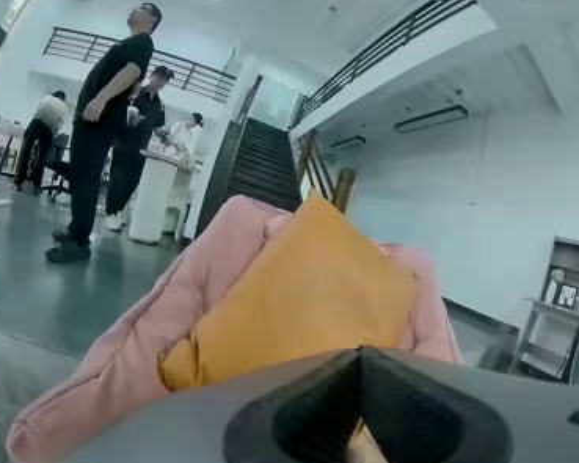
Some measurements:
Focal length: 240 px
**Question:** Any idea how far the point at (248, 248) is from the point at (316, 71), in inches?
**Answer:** I get 294.4 in.

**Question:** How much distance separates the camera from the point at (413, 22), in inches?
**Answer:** The depth is 87.1 in.

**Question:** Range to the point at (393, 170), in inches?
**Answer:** Close to 148.1 in.

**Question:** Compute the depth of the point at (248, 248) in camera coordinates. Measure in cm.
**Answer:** That's 59.2 cm.

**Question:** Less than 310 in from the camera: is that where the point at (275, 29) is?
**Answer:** yes

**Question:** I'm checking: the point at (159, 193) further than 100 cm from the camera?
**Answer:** yes

